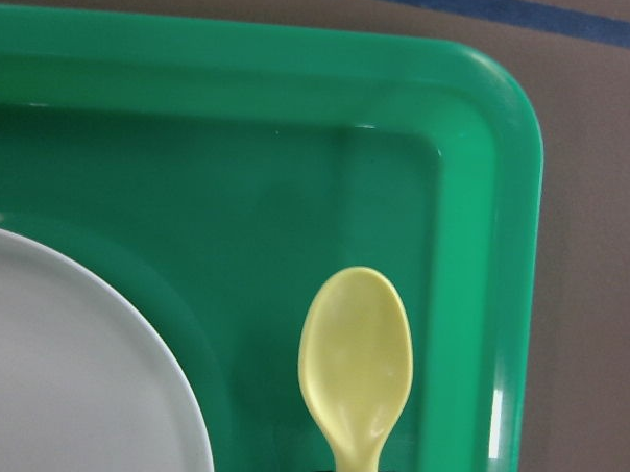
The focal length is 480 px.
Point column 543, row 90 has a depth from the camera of 7.2 inches.
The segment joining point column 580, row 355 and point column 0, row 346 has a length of 8.6 inches.
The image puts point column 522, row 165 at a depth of 6.0 inches.
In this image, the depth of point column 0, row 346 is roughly 6.8 inches.
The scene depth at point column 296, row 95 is 6.4 inches.
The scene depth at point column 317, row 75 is 5.8 inches.
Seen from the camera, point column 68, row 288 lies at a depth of 6.6 inches.
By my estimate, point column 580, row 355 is 7.5 inches from the camera.
